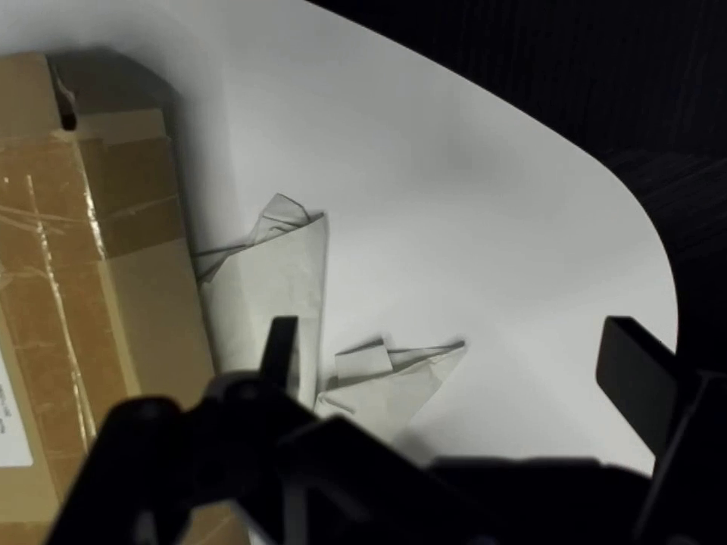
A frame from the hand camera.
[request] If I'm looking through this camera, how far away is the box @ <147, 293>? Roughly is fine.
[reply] Roughly 25 cm.
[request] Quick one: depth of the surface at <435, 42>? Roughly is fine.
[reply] Roughly 103 cm.
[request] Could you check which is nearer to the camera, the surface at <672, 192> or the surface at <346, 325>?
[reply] The surface at <346, 325>.
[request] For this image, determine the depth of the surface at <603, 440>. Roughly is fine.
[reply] Roughly 37 cm.
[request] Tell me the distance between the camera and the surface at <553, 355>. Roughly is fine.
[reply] Roughly 35 cm.
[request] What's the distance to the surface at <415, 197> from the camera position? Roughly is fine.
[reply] Roughly 31 cm.
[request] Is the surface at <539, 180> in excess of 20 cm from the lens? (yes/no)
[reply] Yes.
